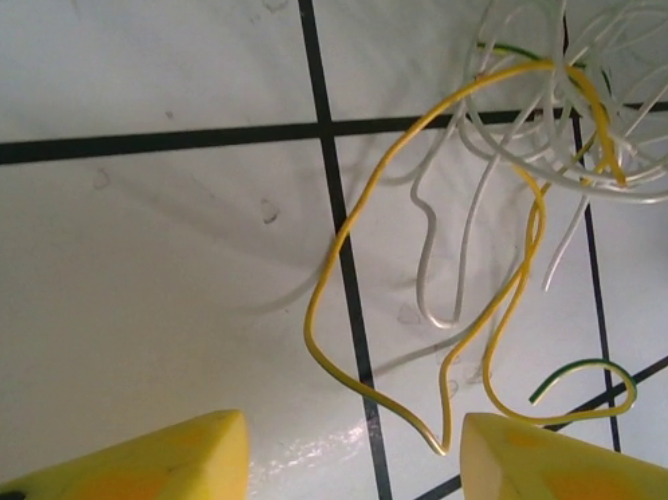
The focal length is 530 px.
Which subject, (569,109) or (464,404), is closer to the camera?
(464,404)

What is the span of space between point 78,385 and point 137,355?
0.037 ft

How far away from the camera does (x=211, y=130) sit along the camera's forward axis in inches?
4.45

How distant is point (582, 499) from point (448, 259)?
8.7cm

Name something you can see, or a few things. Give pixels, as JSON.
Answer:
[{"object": "cables", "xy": [617, 81]}]

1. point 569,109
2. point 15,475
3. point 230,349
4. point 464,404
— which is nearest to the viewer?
point 15,475

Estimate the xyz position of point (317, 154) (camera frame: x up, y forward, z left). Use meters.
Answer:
(0.023, 0.126, 0.004)

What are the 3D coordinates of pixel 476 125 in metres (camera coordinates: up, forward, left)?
(0.034, 0.143, -0.039)

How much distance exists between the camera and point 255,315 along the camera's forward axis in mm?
118

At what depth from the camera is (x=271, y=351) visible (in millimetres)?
119

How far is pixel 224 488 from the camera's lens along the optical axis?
0.261ft

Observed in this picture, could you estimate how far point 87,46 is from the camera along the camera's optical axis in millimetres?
101

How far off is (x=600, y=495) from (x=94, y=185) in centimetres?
9.7

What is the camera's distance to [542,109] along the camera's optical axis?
0.165 metres

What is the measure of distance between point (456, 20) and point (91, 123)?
0.104m

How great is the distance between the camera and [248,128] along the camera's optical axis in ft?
0.385

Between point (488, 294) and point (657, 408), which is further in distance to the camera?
point (657, 408)

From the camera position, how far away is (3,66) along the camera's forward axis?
9.4 cm
